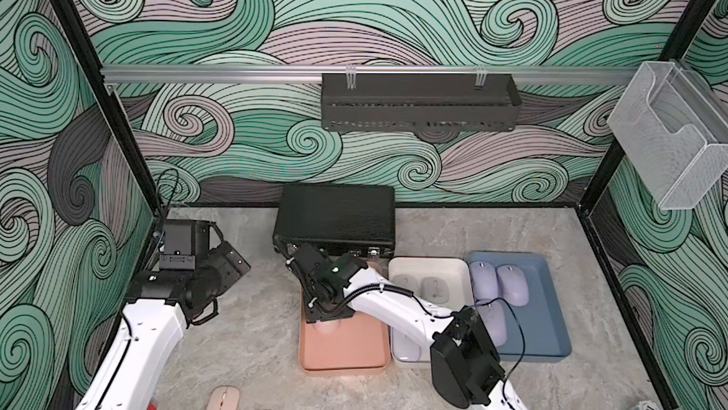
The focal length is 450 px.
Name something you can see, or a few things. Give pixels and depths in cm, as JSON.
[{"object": "white mouse", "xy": [434, 290], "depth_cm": 103.2}, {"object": "white mouse", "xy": [409, 282], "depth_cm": 105.5}, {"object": "flat white mouse", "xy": [405, 348], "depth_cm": 95.0}, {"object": "pink storage tray", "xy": [359, 342], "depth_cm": 96.9}, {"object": "blue storage tray", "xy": [514, 293], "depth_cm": 103.0}, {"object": "black case", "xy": [361, 219], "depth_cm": 116.2}]
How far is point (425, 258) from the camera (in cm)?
113.5
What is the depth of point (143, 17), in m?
0.906
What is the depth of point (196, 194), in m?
1.261
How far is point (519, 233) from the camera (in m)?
1.173
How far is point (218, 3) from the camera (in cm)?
88.9
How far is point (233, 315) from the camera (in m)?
1.022
